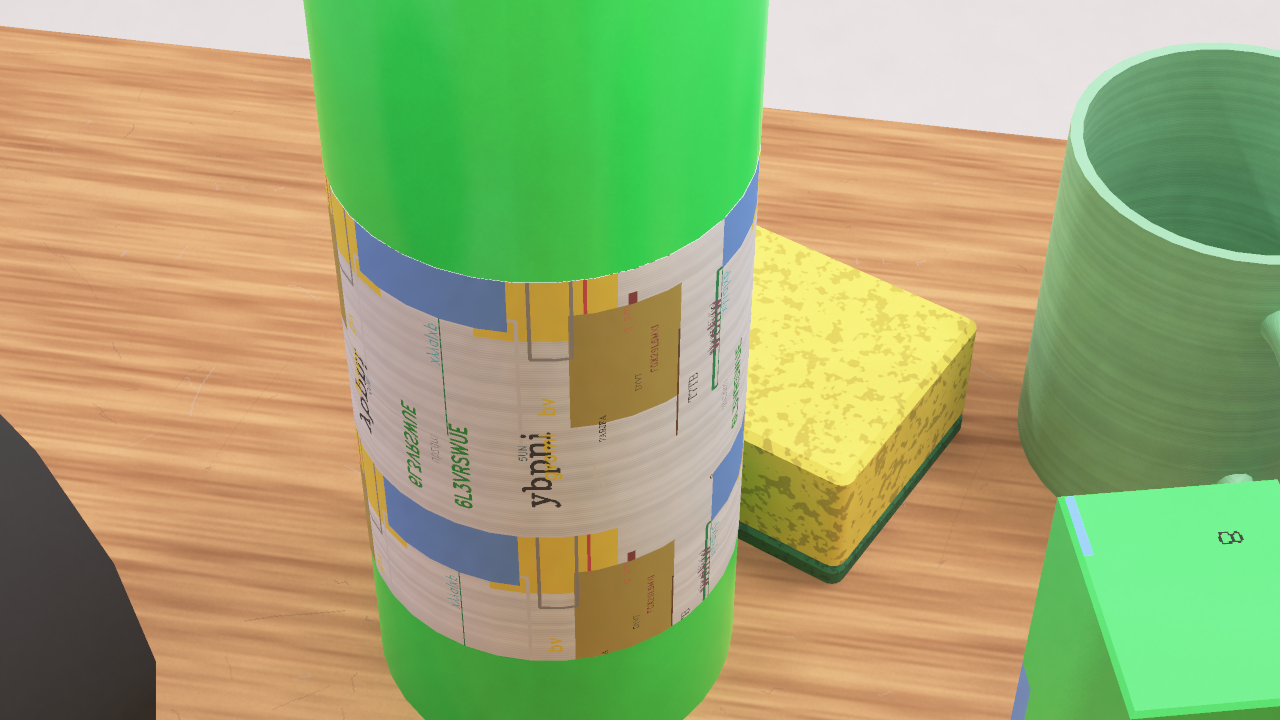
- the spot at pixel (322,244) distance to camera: 0.649 meters
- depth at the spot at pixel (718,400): 0.460 meters
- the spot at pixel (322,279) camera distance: 0.638 meters
